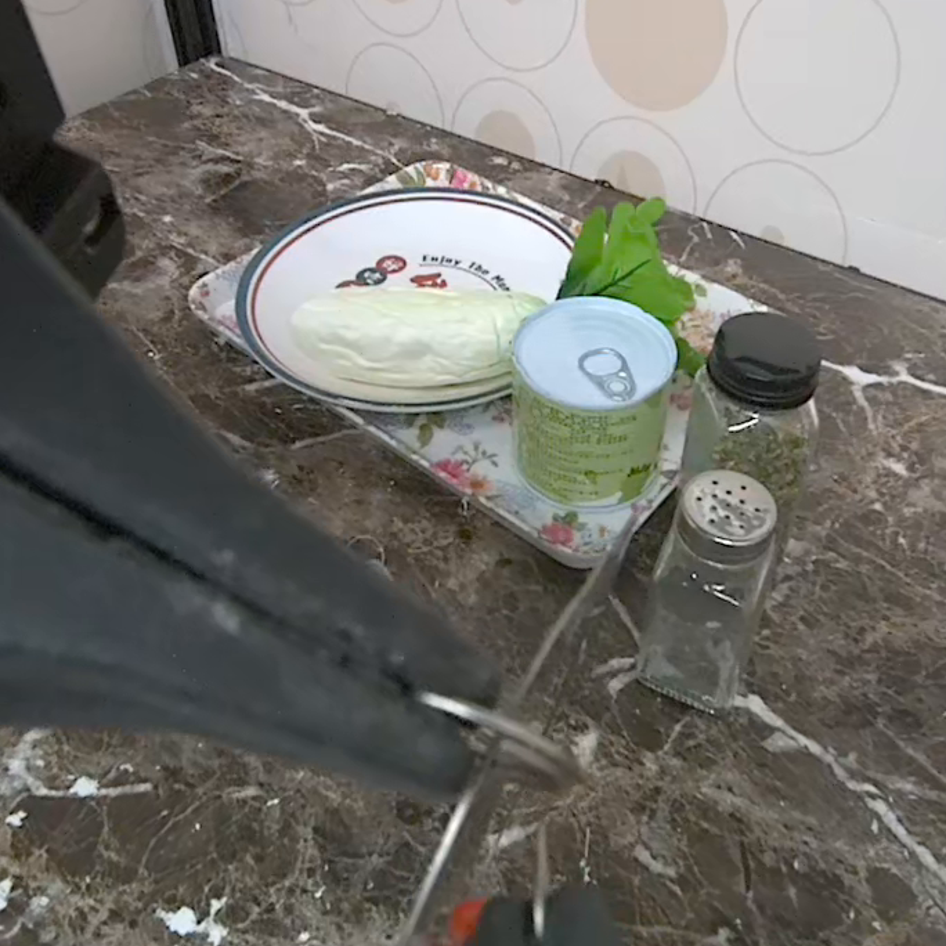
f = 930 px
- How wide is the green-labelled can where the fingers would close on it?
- 2.6 inches
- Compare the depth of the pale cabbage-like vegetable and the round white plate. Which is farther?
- the round white plate
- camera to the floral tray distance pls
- 18.2 inches
